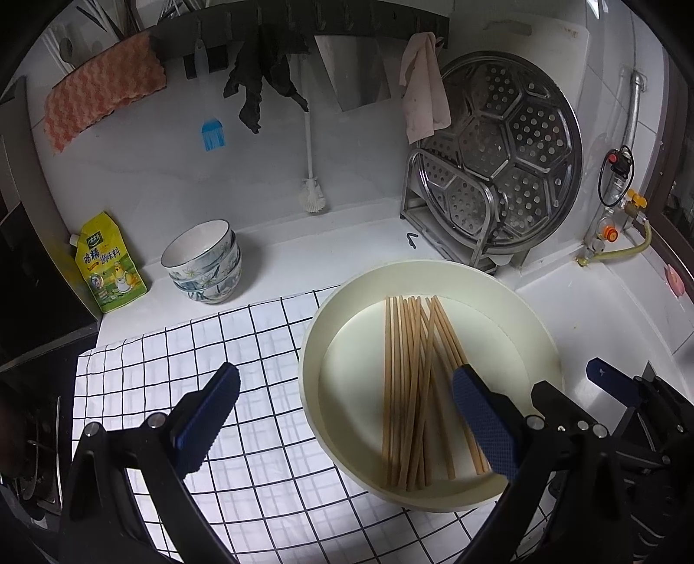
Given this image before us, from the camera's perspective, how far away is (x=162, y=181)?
32.1 centimetres

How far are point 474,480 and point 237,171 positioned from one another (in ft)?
1.69

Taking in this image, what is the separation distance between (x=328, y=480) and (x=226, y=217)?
42.0 centimetres

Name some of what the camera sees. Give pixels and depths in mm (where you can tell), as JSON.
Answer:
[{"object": "rack", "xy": [495, 161], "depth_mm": 292}, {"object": "yellow seasoning pouch", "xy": [109, 265]}, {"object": "white grid-patterned cloth", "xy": [195, 360], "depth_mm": 310}, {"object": "round cream basin", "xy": [534, 321], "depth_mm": 267}]

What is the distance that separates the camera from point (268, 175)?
0.39 m

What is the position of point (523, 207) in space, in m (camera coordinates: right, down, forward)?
(0.230, -0.108, 0.276)

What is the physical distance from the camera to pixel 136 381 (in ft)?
0.91

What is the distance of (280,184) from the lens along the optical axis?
1.353 ft

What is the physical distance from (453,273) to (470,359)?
0.374 ft

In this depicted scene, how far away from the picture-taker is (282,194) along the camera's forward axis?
1.402 feet

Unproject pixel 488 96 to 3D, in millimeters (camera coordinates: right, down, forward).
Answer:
(196, -270, 254)

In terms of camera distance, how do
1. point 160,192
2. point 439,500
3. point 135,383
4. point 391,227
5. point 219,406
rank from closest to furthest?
point 219,406, point 439,500, point 135,383, point 160,192, point 391,227

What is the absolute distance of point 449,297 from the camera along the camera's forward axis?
354mm

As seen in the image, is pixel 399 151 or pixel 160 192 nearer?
pixel 160 192

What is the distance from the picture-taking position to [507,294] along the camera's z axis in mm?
297

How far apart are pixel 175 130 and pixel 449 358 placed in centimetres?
48.8

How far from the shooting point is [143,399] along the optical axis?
0.26 metres

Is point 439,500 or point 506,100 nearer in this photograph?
point 439,500
